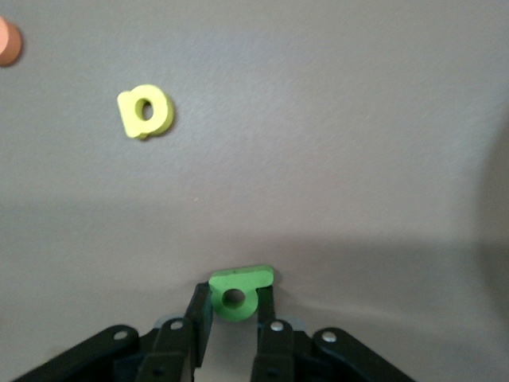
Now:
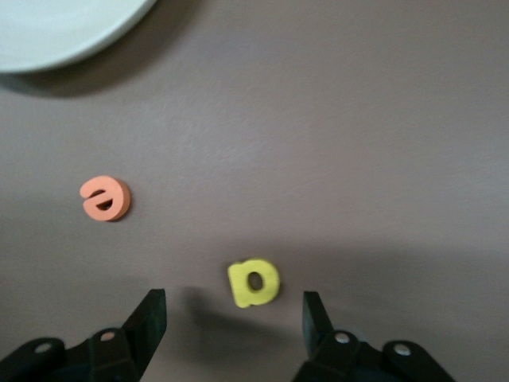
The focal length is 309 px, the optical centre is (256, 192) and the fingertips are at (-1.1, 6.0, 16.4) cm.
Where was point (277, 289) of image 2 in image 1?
[169, 114]
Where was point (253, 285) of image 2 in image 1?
[147, 117]
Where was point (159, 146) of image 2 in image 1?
out of view
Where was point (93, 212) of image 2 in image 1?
out of view
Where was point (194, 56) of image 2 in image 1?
out of view
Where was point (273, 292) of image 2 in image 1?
[165, 117]
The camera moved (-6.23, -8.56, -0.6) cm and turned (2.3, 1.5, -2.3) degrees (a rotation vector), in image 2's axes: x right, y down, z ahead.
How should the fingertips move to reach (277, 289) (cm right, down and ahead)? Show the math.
Match in image 1: (169, 114)
Lens distortion: small
Without the rotation = (169, 114) rotated by (-2.3, -1.5, 2.3) degrees = (164, 123)
Disparity in y = 123 − 289 = -166 px
Pixels from centre = 123 − 192 = -69 px
Depth = (focal length × move down − pixels from centre × move ahead) ÷ disparity = (309 × (-8.56) − (-69) × (-0.6)) ÷ (-166) = (-2645.04 − 41.4) ÷ (-166) = -2686.44 ÷ (-166) = 16.2 cm
Right of the camera = (x − centre x) × depth ÷ focal length = (277 − 256) × 16.2 ÷ 309 = 1.1 cm
Down from the camera = (y − centre y) × depth ÷ focal length = (289 − 192) × 16.2 ÷ 309 = 5.1 cm
From the fingertips = (right, down, depth) − fingertips = (1.1, 5.1, 16.2) − (-1.1, 6.0, 16.4) = (2.2, -0.9, -0.2) cm
Between the fingers? maybe
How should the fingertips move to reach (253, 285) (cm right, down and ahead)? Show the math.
Match in image 1: (147, 117)
Lens distortion: small
Without the rotation = (147, 117) rotated by (-2.3, -1.5, 2.3) degrees = (142, 125)
Disparity in y = 125 − 285 = -160 px
Pixels from centre = 125 − 192 = -67 px
Depth = (focal length × move down − pixels from centre × move ahead) ÷ disparity = (309 × (-8.56) − (-67) × (-0.6)) ÷ (-160) = (-2645.04 − 40.2) ÷ (-160) = -2685.24 ÷ (-160) = 16.8 cm
Right of the camera = (x − centre x) × depth ÷ focal length = (253 − 256) × 16.8 ÷ 309 = -0.2 cm
Down from the camera = (y − centre y) × depth ÷ focal length = (285 − 192) × 16.8 ÷ 309 = 5.1 cm
From the fingertips = (right, down, depth) − fingertips = (-0.2, 5.1, 16.8) − (-1.1, 6.0, 16.4) = (0.9, -0.9, 0.4) cm
Between the fingers? maybe
